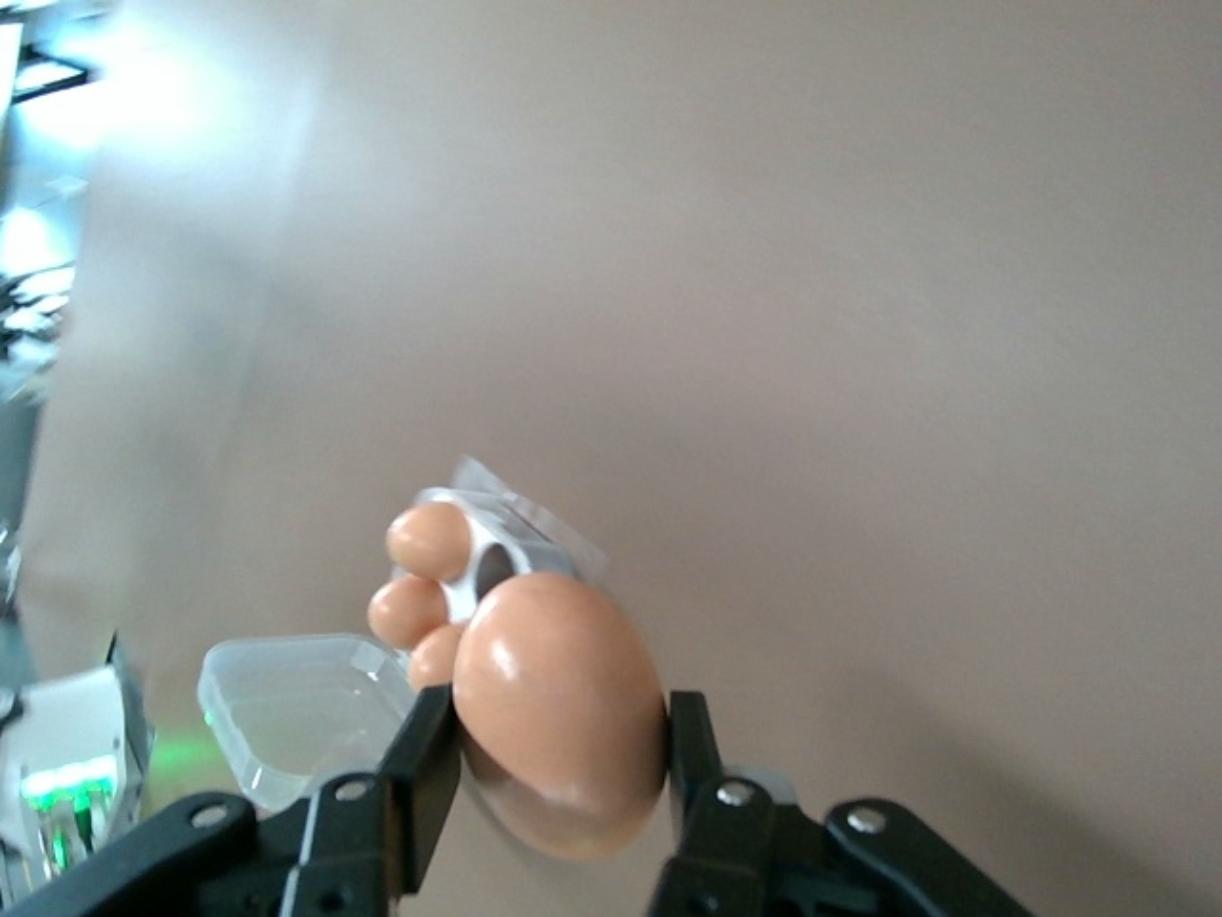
[request] open gripper how much for the small tan-orange oval egg at x=558, y=688?
[reply] About 4.1 cm.
[request] Tell me the distance between the camera and the small tan-orange oval egg at x=558, y=688.
[reply] About 14.7 cm.
[request] Okay, and how long is the small tan-orange oval egg at x=558, y=688?
[reply] About 6.0 cm.
